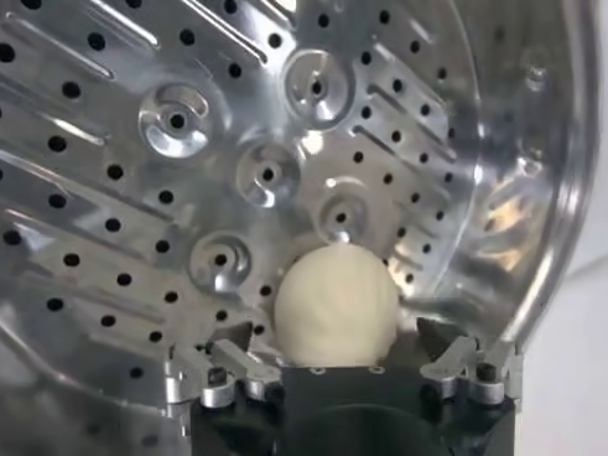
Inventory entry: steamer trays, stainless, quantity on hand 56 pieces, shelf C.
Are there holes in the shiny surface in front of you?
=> Yes, the shiny surface has many small round holes in it.
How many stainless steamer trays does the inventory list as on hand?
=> 56 pieces
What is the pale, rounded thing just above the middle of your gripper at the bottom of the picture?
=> A white bun
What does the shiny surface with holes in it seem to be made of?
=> Metal
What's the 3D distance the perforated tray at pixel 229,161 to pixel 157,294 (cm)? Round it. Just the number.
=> 7
